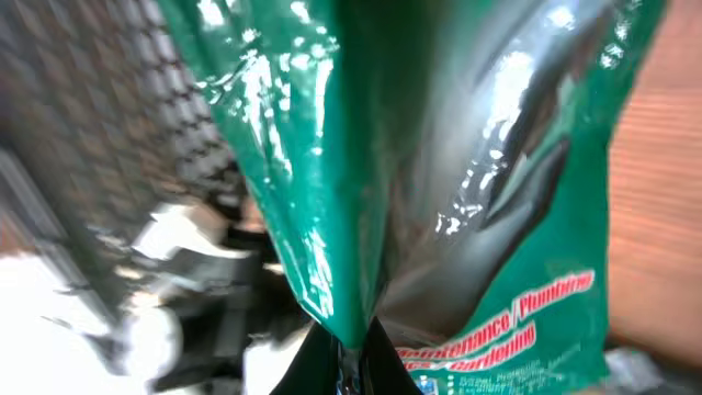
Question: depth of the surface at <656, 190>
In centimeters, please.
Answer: ~26.2 cm

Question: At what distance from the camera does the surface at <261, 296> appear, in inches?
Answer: ~13.8 in

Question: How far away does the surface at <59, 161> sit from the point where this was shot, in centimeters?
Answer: ~31.4 cm

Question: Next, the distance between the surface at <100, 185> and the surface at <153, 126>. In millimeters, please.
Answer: ~82 mm

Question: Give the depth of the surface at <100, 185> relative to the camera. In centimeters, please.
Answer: ~34.7 cm

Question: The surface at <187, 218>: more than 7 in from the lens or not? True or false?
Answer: true

